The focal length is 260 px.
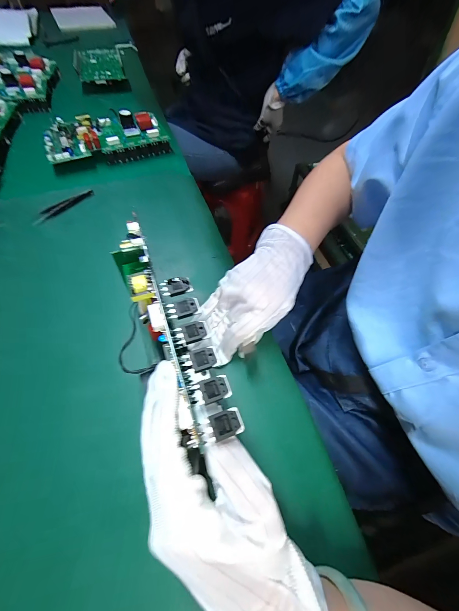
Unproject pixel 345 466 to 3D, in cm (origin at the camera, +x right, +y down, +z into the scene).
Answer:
(15.3, 21.3, 34.0)

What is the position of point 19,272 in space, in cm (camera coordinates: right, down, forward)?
(-29.1, -4.5, 35.6)

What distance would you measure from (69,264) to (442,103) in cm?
43.7

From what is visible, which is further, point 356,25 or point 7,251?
point 356,25

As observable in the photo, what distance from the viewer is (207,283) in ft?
1.181

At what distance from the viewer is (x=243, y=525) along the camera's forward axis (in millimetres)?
138

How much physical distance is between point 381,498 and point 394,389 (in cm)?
19.4

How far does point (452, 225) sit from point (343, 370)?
0.681ft

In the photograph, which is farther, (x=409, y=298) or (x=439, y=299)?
(x=409, y=298)

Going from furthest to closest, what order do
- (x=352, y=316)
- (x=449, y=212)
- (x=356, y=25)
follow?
(x=356, y=25), (x=352, y=316), (x=449, y=212)

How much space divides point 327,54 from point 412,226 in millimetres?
591

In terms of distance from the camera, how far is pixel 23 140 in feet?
1.803

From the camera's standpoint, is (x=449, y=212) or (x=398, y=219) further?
(x=398, y=219)

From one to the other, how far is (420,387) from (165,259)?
0.345 m

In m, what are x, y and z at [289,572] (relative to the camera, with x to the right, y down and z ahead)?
(0.034, 0.153, 0.147)

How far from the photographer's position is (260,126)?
762 mm

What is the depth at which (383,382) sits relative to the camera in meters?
0.277

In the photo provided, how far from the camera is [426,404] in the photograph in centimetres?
24.1

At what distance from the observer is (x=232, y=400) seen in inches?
10.98

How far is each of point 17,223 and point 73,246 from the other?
11.0 centimetres

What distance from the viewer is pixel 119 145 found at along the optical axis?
1.606 ft

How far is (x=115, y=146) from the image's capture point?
1.601ft

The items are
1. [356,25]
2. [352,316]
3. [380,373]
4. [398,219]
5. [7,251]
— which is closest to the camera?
[398,219]
